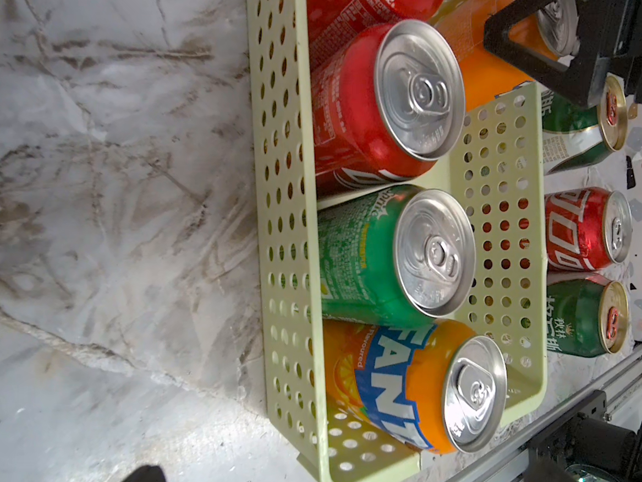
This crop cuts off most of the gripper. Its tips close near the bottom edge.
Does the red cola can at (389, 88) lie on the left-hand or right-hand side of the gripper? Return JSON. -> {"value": "right"}
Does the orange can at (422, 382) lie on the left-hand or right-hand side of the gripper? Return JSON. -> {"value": "right"}
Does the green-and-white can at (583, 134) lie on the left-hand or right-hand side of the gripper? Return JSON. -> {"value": "right"}
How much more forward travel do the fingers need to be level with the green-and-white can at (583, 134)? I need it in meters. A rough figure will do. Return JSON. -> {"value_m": 0.23}
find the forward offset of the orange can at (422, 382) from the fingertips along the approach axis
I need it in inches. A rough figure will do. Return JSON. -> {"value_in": 3}
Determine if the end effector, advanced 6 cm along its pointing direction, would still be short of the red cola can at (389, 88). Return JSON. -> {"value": true}
